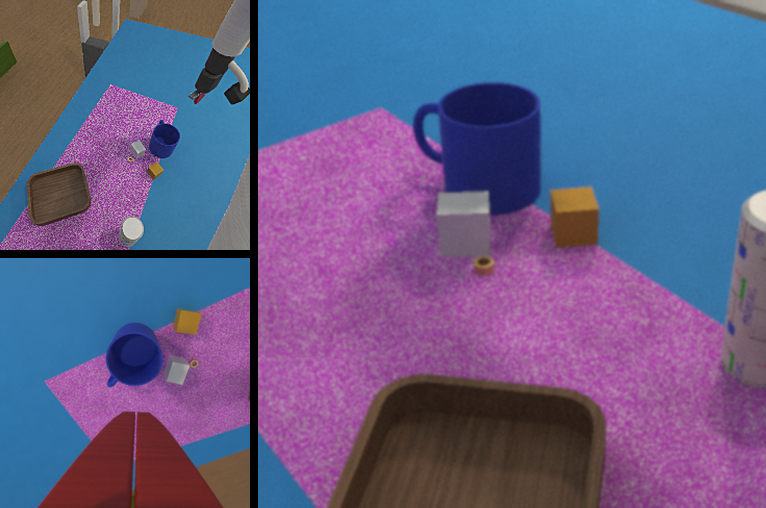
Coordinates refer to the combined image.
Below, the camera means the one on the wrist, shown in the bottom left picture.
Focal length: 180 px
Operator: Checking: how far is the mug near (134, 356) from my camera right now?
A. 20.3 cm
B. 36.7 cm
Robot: B.
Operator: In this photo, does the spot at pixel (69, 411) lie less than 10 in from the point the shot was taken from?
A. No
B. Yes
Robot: A.
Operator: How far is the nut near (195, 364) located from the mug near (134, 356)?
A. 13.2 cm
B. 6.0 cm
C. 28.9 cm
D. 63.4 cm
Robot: A.
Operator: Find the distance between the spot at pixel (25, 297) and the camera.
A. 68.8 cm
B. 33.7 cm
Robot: B.
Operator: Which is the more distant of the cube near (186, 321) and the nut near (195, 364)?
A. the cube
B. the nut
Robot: B.
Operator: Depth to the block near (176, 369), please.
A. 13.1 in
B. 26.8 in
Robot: A.
